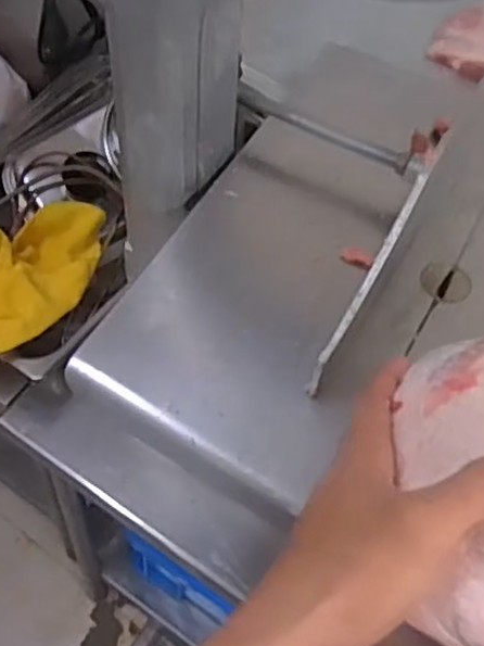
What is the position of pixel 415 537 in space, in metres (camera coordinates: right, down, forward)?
(0.062, 0.078, 0.288)

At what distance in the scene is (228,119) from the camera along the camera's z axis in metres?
0.571

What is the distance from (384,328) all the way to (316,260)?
76 millimetres

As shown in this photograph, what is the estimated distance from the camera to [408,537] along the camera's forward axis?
0.289 metres

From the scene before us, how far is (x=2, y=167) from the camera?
98.5cm

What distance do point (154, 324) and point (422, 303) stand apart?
18.9cm

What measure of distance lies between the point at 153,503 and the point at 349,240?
0.422 m

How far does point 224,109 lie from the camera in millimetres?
552

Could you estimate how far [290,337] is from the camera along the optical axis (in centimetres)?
54.4

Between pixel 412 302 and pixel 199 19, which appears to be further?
pixel 412 302

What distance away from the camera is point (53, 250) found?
936 mm

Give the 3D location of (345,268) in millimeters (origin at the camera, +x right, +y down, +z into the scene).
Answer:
(75, -42, 554)

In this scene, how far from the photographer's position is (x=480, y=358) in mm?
370

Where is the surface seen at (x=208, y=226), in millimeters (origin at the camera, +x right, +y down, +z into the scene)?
(-27, -76, 560)

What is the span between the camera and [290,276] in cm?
55.5

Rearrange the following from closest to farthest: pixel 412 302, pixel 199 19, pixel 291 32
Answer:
pixel 199 19 → pixel 412 302 → pixel 291 32

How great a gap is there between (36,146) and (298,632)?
845mm

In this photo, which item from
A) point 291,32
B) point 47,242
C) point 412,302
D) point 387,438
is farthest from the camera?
point 47,242

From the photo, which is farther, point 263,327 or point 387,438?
point 263,327

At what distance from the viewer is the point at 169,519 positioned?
2.735ft

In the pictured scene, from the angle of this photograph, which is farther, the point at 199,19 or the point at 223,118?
the point at 223,118

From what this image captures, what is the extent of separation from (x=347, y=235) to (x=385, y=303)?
0.066m

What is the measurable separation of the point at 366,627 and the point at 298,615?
0.025m
